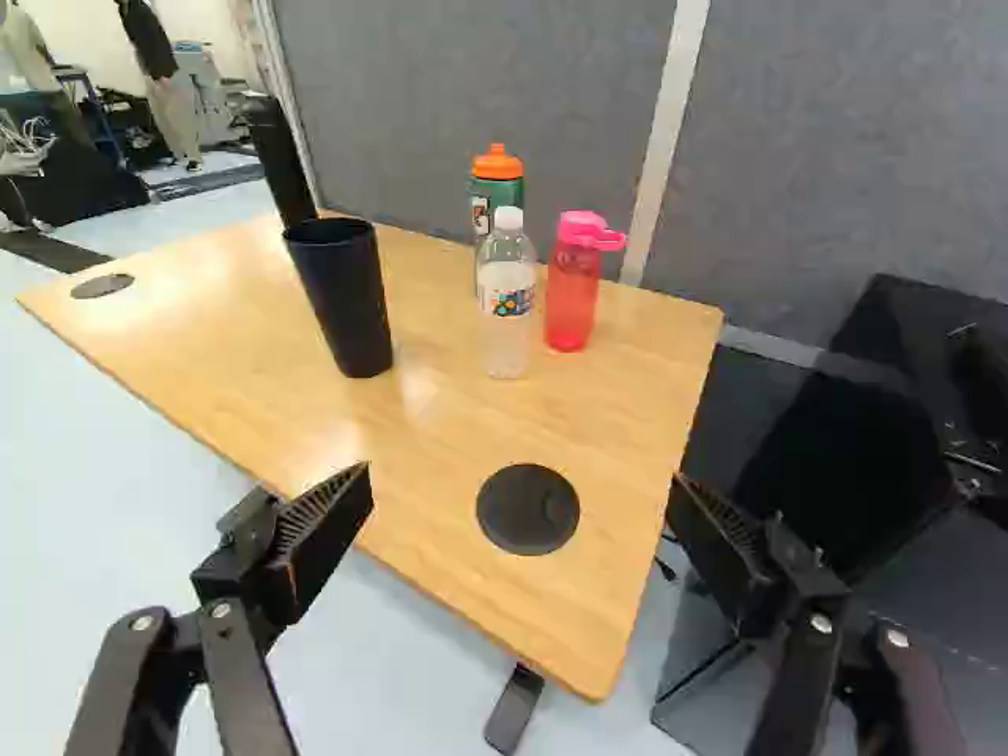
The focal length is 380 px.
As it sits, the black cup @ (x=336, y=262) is 6.4 inches tall.
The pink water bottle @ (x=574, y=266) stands 6.7 inches high.
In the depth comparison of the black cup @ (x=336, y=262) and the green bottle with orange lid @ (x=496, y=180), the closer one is the black cup.
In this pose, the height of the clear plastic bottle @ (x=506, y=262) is 7.4 inches.
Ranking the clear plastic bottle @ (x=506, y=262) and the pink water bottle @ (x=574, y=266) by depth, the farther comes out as the pink water bottle.
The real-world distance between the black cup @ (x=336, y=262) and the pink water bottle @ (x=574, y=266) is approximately 10.4 inches.
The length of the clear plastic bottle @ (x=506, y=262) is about 7.5 inches.
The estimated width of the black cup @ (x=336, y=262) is 3.1 inches.
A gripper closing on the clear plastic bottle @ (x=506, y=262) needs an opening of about 2.4 inches.
